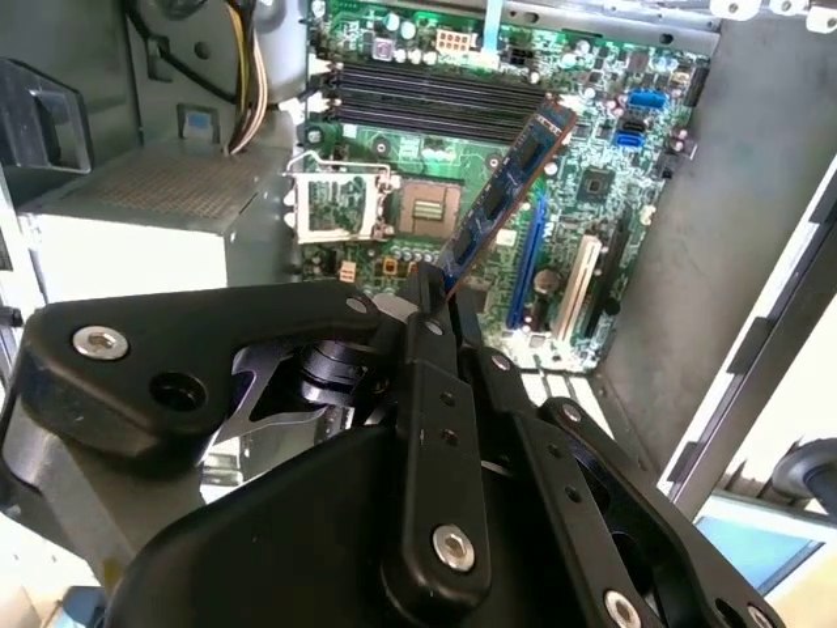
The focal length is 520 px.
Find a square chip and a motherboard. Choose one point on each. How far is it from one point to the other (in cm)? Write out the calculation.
Square chip: at (597, 182), depth ≈ 35.0 cm
Motherboard: at (423, 107), depth ≈ 32.0 cm
Gap across the image ≈ 12.5 cm
Depth gap = 35.0 − 32.0 = 3.0 cm
Total distance = √(gap across the image² + depth gap²) = √(12.5² + 3.0²) = 12.9 cm
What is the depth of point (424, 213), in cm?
35.9
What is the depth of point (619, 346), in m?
0.404
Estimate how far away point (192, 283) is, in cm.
22.7
